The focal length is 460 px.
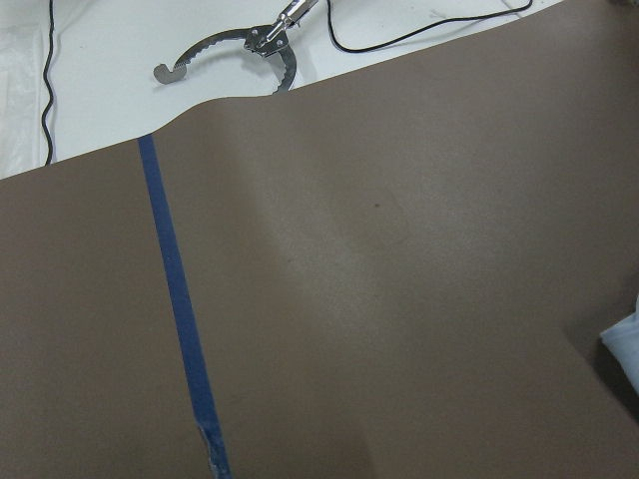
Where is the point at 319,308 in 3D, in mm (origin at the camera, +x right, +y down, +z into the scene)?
(0, 34, 238)

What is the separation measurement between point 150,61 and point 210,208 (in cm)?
33.7

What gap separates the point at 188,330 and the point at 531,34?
1.033ft

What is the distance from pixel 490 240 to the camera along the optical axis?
252 mm

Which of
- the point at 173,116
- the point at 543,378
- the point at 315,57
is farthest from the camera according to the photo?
the point at 315,57

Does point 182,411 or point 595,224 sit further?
point 595,224

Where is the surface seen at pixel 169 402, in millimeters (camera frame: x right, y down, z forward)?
(-71, 76, 219)

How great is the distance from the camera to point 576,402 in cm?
20.5

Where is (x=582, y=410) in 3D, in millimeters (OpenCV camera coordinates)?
(115, 74, 203)

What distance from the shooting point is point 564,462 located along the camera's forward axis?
193mm

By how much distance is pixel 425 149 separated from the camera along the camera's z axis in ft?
0.95

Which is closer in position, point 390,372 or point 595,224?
point 390,372

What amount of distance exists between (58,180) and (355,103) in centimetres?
20.2

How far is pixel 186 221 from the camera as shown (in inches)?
10.80

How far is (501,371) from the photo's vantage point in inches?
8.45

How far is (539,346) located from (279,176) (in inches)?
6.75

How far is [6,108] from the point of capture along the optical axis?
50.4 cm

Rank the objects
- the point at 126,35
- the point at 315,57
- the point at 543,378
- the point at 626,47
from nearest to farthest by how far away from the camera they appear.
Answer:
the point at 543,378, the point at 626,47, the point at 315,57, the point at 126,35

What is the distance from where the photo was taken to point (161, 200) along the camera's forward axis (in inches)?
11.19

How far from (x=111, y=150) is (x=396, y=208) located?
0.19m

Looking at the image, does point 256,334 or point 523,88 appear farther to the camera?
point 523,88

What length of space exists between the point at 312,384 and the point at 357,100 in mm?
194

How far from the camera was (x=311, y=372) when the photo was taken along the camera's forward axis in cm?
22.2
